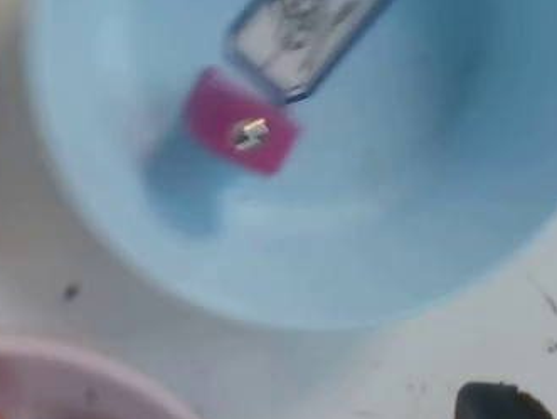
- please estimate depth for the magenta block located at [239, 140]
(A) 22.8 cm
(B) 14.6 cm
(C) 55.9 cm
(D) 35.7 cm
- A
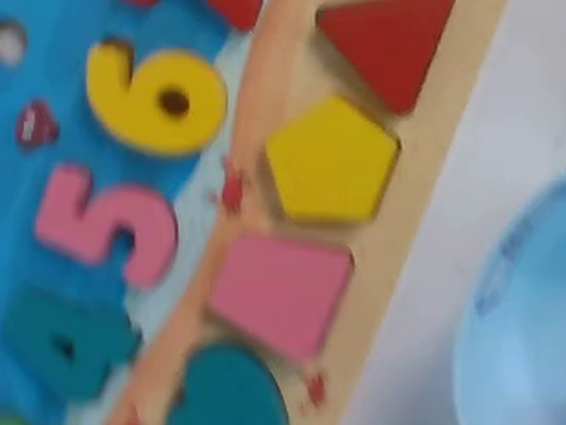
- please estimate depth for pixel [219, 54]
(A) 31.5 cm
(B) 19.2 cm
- A
